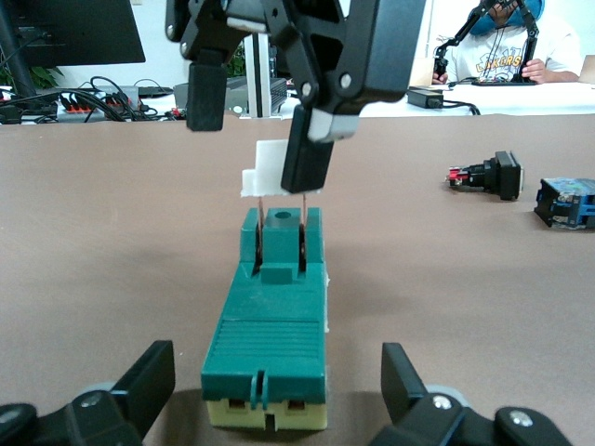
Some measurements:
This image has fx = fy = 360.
[request] Is point (264, 396) less than 80 mm away from where the picture was taken?
[reply] no
[request] From the camera, how far is point (273, 386) (mm)?
[reply] 120 mm
[request] distance from point (530, 261) to point (320, 145) (mm)?
[reply] 166 mm
[request] Going by depth from the camera, is point (41, 185) the nearer one relative to point (320, 145)?
[reply] no
[request] Is it point (239, 377) or point (530, 261) that's farther from the camera?
[reply] point (530, 261)
[request] How far back from the lens is point (479, 180) (mm)?
[reply] 341 mm
[request] Between point (41, 185) and point (264, 396), how far is it (mm)?
[reply] 385 mm
